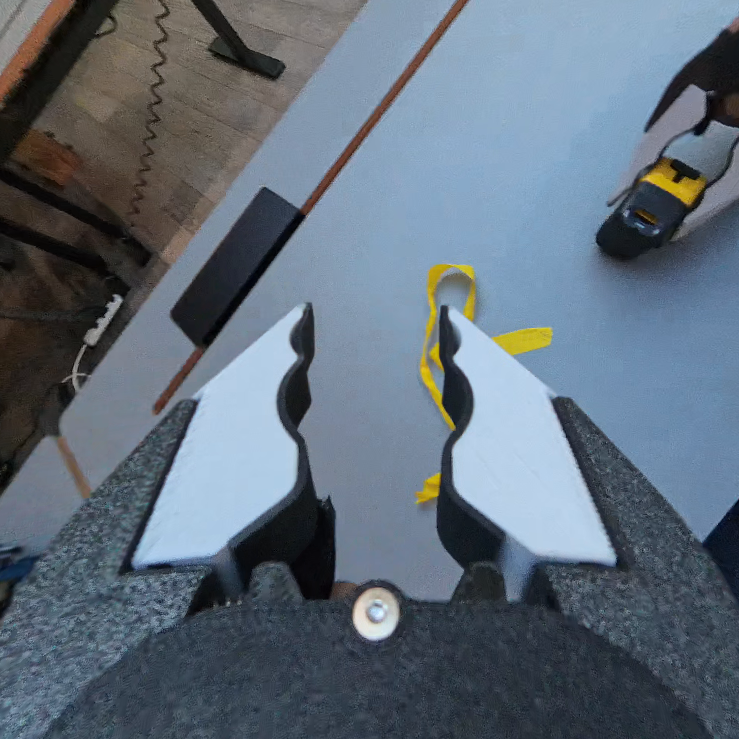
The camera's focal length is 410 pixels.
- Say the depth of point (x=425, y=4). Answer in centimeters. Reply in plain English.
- Point (x=425, y=4) has a depth from the camera of 58.1 cm.
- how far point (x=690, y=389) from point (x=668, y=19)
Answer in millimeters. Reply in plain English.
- distance from point (x=690, y=389) to point (x=668, y=19) is roughly 421 mm
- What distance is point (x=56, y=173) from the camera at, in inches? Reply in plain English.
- The depth of point (x=56, y=173) is 89.1 in.
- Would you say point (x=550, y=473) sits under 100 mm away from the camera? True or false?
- True
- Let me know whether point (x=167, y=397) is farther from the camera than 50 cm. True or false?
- True
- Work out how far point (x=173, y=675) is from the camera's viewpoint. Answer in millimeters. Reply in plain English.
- Along the camera's viewing axis, point (x=173, y=675) is 49 mm out.
